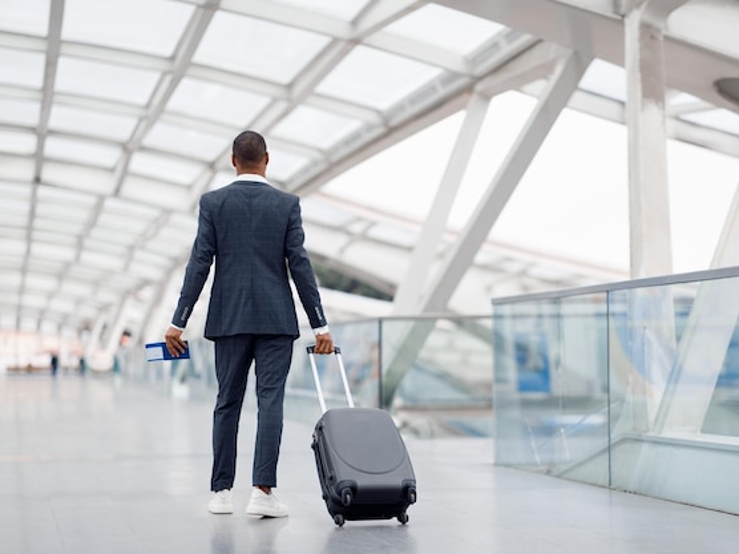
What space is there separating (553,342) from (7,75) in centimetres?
1292

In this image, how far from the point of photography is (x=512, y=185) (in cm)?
1505

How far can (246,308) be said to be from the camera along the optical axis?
5579 mm

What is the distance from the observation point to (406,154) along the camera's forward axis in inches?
988

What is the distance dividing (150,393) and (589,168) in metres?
12.7

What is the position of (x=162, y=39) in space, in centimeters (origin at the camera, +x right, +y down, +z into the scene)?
(-289, -333, 1596)

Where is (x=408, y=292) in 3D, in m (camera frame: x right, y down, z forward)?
(0.61, 0.25, 17.67)

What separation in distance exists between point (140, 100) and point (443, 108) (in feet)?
17.5

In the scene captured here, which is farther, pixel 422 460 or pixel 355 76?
pixel 355 76

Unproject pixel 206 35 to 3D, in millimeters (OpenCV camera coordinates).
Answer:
(-2244, -3335, 15697)

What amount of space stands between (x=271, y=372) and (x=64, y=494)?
1.85 metres

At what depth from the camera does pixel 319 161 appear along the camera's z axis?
22078 mm

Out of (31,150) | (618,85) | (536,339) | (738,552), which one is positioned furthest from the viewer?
(31,150)

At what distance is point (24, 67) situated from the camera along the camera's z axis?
17.8m

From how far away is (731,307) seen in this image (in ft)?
19.9

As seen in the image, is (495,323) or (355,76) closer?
(495,323)

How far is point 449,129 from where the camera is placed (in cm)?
2442

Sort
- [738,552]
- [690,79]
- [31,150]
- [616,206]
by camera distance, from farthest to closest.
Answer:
1. [616,206]
2. [31,150]
3. [690,79]
4. [738,552]

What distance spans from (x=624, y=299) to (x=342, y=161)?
14.5 m

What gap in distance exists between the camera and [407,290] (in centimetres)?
1768

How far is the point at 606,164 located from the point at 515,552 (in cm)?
2515

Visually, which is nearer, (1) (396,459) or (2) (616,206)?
(1) (396,459)

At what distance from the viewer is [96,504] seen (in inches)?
245
